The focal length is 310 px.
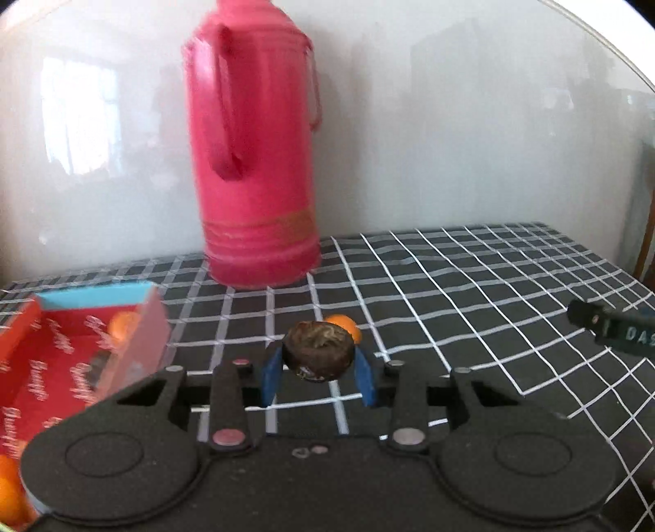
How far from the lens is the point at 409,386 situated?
0.272 ft

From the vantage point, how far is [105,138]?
1.206 ft

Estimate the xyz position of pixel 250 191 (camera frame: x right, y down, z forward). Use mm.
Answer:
(-72, -89, 304)

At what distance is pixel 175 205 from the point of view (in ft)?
1.440

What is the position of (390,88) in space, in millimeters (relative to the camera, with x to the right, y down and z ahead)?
(111, -295, 403)

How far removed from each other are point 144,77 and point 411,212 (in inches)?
19.56

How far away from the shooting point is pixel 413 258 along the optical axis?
399mm

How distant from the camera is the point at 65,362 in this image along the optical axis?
0.725 feet

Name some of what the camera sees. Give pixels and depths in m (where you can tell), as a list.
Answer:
- small orange fruit (343, 323)
- tall red thermos (254, 163): 0.289 m
- red paper tray (73, 357): 0.229 m
- dark brown round fruit (317, 355): 0.123 m

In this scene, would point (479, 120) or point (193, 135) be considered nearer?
point (193, 135)

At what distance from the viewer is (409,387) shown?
0.272 ft

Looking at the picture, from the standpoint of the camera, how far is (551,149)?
47.5 cm

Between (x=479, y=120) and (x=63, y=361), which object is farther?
(x=479, y=120)

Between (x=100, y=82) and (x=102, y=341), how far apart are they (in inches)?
16.32

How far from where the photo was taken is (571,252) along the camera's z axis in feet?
1.297

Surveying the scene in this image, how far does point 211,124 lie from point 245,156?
0.053m

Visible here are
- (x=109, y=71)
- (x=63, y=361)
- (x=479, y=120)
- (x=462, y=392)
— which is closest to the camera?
(x=462, y=392)

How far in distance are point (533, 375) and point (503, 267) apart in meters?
0.204
